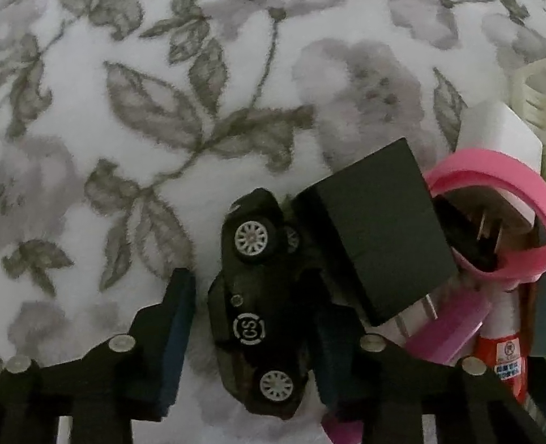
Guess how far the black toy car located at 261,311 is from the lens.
3.9 inches
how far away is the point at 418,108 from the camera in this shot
5.7 inches
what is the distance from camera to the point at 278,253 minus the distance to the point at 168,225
-0.9 inches
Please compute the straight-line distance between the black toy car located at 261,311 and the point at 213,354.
1.5 inches
